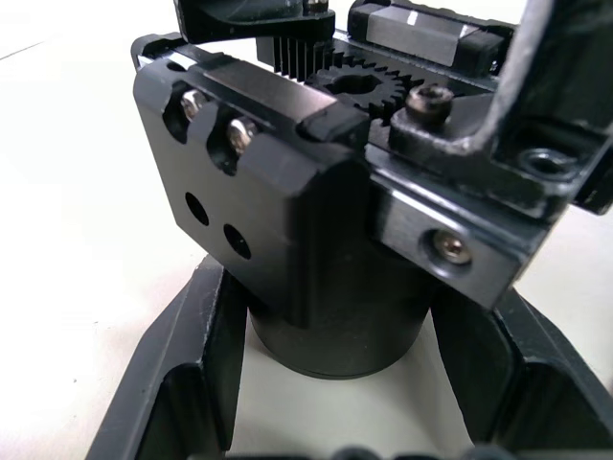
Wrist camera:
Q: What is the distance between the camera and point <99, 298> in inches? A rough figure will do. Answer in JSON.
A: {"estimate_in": 4}
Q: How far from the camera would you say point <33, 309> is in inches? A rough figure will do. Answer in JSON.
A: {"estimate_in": 4}
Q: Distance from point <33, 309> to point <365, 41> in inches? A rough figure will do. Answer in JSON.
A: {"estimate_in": 4}
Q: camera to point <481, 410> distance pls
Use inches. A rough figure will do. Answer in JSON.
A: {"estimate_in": 3}
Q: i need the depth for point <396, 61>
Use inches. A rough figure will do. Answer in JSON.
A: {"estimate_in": 3}
